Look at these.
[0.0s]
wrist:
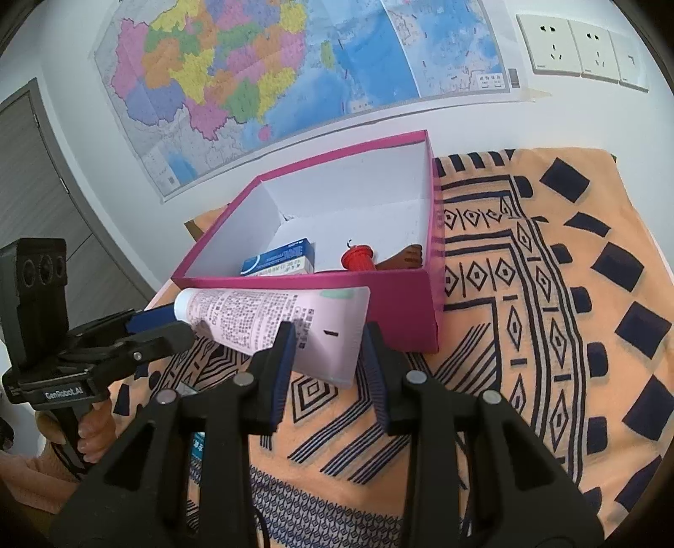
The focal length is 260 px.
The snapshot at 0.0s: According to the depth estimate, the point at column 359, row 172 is 14 in from the camera.
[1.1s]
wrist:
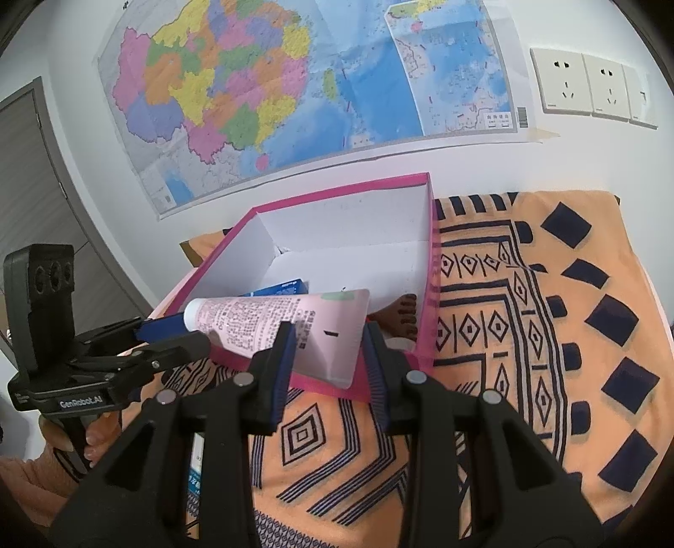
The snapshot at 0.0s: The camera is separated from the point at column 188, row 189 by 24 in.
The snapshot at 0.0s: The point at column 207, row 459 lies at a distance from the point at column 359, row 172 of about 15 in.
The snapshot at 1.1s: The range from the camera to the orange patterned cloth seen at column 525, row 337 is 8 in.
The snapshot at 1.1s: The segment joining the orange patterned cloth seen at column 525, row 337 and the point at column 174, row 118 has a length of 28 in.
